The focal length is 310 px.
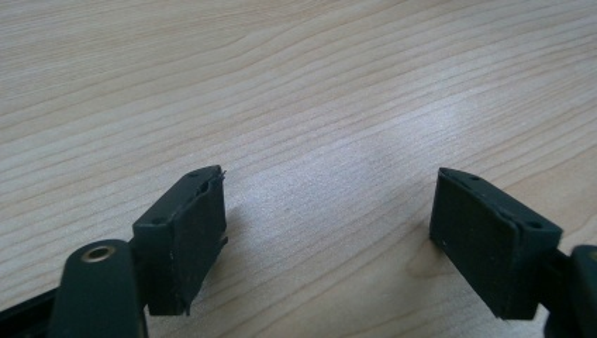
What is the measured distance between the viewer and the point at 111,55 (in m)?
0.145

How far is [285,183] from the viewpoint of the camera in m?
0.113

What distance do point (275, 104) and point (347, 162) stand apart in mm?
40

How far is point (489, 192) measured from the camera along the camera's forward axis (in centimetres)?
7.3

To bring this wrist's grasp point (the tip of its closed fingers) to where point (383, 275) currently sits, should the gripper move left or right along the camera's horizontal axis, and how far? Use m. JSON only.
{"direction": "right", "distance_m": 0.018}

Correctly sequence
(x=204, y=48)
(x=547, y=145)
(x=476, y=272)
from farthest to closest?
(x=204, y=48) → (x=547, y=145) → (x=476, y=272)

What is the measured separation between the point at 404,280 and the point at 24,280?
120 mm

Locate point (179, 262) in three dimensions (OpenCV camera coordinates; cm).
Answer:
(-2.5, 2.0, 6.5)

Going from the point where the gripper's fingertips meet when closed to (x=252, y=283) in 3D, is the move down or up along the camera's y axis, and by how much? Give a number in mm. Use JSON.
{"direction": "down", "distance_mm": 29}

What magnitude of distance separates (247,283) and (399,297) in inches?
1.87

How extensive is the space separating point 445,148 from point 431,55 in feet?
0.174

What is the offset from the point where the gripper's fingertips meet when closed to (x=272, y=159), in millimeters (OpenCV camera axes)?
(-20, -11, 4)

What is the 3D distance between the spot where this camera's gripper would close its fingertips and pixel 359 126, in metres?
0.032

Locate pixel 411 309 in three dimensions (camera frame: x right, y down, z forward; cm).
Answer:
(3.5, 4.3, 9.3)

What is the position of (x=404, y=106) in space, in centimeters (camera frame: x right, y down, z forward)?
(4.5, -2.7, 13.1)

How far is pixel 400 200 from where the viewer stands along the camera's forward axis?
0.110m

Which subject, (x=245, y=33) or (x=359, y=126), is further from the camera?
(x=245, y=33)

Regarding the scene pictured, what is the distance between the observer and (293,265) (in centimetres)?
9.9

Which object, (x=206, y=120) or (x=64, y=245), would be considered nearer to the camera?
(x=64, y=245)

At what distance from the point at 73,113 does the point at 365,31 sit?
0.457ft

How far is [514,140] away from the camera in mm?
122

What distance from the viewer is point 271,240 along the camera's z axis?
0.103m

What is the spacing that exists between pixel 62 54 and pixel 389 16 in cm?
16.4

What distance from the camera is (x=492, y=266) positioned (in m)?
0.067

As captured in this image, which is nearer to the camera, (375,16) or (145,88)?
(145,88)

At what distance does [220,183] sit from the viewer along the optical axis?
8.6cm

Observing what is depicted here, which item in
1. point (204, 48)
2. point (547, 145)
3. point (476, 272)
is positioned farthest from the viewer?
point (204, 48)
